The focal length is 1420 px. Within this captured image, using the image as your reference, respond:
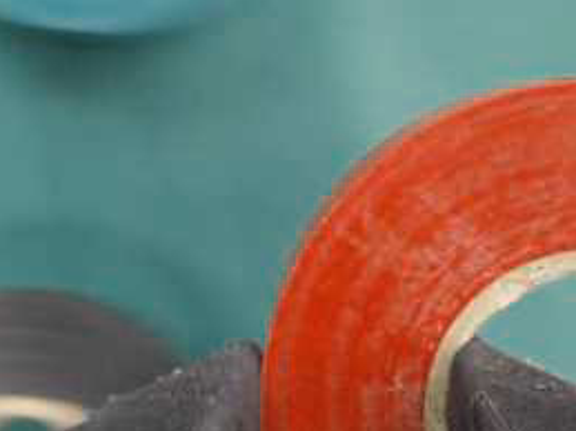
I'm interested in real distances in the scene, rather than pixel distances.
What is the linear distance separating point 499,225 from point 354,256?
0.051 ft

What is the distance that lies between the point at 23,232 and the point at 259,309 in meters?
0.042

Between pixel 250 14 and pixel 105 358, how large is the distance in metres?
0.063

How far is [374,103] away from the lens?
0.241 m

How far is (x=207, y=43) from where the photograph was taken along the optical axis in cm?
24.0

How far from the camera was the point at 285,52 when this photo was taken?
24.1 cm

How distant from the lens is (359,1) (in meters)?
0.241

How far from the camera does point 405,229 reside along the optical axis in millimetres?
150

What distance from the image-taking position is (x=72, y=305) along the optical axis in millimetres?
222

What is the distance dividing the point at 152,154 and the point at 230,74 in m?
0.019

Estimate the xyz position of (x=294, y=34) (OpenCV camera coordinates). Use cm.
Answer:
(0.1, -3.0, 24.1)

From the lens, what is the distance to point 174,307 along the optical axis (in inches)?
9.41

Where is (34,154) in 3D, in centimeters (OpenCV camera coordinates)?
(-4.2, -1.0, 23.9)

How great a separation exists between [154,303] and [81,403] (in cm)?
2.5

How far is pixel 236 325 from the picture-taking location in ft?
0.785

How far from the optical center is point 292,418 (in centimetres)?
15.1

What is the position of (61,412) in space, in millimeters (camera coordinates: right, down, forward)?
(-36, 31, 222)

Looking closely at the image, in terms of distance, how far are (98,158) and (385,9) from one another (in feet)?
0.178
